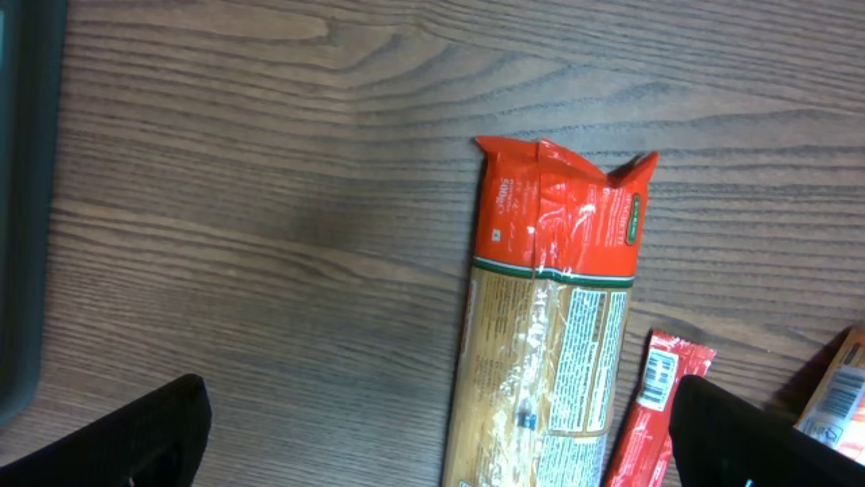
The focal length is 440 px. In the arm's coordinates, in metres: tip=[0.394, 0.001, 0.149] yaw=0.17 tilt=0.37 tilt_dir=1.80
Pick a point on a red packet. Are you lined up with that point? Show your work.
Red packet: at (677, 359)
Where the gripper would land: (439, 280)
Error right in the image ~ 0.136 m
Error up in the image ~ -0.043 m
Image right, in the arm's axes = (cos(yaw), sin(yaw)) = (cos(0.17), sin(0.17)) = (0.986, 0.169)
Image up, in the arm's axes = (-sin(yaw), cos(yaw)) = (-0.169, 0.986)
Move = error right * image right + error up * image up = 0.136 * (0.986, 0.169) + (-0.043) * (-0.169, 0.986) = (0.141, -0.019) m
Goal = tip + move = (0.394, 0.001) + (0.141, -0.019) = (0.535, -0.018) m
Length of the move = sqrt(0.141**2 + (-0.019)**2) = 0.142 m
Lined up (within 0.02 m)? 0.142 >= 0.02, so no
